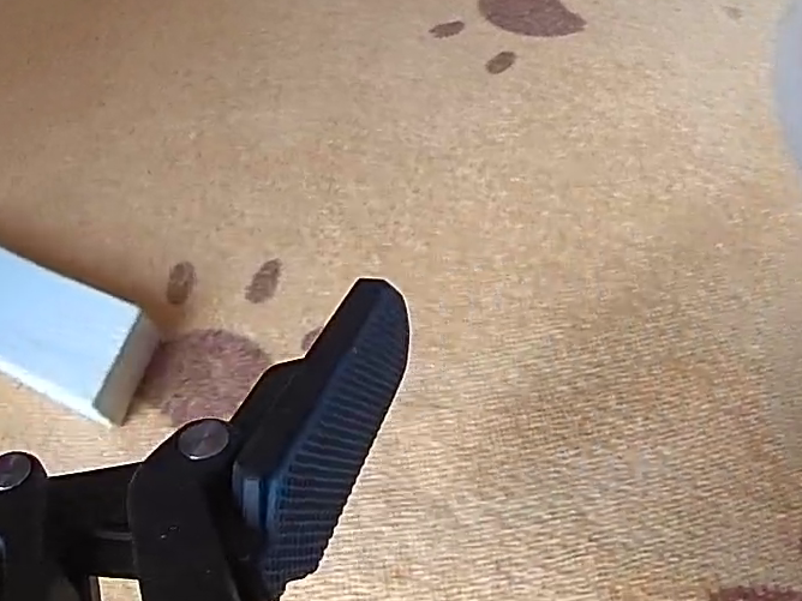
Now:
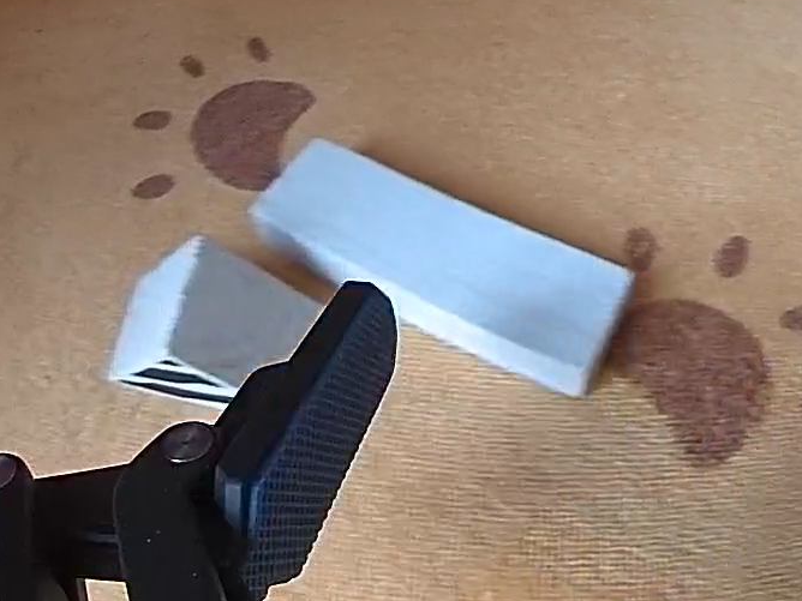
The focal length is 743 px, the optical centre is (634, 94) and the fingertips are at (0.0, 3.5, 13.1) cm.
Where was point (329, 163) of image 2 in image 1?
out of view
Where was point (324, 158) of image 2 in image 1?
out of view
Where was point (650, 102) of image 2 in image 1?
[217, 136]
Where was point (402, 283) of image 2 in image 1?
out of view
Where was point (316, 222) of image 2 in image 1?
out of view
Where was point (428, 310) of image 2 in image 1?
[1, 359]
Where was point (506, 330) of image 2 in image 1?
[40, 370]
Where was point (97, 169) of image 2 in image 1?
out of view
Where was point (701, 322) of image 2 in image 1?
[226, 349]
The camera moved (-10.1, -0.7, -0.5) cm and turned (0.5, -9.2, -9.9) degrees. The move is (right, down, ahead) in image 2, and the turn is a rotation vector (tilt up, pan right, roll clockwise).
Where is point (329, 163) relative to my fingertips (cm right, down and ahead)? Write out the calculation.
Match in image 1: out of view, so can't triangulate
Depth by eye ≈ 17.3 cm
Right of the camera ≈ -7.6 cm
Down from the camera ≈ 1.7 cm
From the fingertips = (right, down, depth) - fingertips = (-7.6, 1.7, 17.3) - (0.0, 3.5, 13.1) = (-7.6, -1.8, 4.2) cm
Between the fingers? no
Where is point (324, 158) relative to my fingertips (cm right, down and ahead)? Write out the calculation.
Match in image 1: out of view, so can't triangulate
Depth by eye ≈ 17.4 cm
Right of the camera ≈ -7.7 cm
Down from the camera ≈ 1.6 cm
From the fingertips = (right, down, depth) - fingertips = (-7.7, 1.6, 17.4) - (0.0, 3.5, 13.1) = (-7.7, -1.9, 4.3) cm
Between the fingers? no
